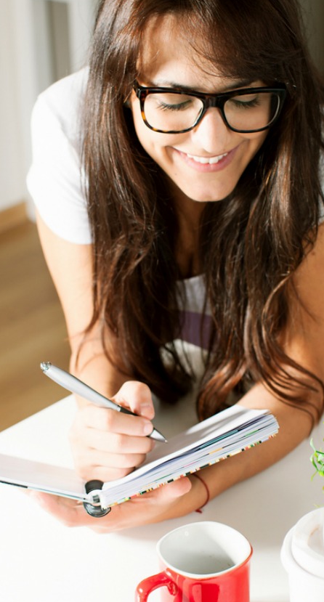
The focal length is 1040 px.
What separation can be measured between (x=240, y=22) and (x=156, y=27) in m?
0.09

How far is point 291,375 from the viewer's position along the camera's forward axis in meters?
1.27

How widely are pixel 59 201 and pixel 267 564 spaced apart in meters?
0.57

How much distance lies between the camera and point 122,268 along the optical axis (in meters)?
1.34

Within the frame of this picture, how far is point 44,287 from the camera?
3219 mm

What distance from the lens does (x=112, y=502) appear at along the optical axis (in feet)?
3.33

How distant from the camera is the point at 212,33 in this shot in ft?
3.59

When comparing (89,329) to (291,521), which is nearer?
(291,521)

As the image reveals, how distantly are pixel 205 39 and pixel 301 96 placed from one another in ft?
0.52

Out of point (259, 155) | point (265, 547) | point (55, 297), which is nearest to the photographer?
point (265, 547)

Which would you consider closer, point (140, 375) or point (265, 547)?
point (265, 547)

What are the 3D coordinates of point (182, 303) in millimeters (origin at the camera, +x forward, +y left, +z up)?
(1459, -29, -3)

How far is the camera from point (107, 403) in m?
1.12

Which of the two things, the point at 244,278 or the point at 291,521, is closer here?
the point at 291,521

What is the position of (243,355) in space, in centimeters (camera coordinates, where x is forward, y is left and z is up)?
(131, -10, -7)

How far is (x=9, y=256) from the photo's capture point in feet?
11.2

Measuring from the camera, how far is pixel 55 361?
2814mm

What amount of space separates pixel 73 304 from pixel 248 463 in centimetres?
36

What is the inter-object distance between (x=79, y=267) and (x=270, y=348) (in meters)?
0.28

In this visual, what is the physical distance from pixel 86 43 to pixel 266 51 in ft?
5.54

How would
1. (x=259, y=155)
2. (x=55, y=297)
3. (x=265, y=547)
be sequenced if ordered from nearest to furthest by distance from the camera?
(x=265, y=547) → (x=259, y=155) → (x=55, y=297)

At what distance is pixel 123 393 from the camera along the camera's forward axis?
113cm

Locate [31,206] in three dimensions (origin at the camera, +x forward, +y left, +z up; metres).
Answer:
(3.61, 0.45, 0.33)
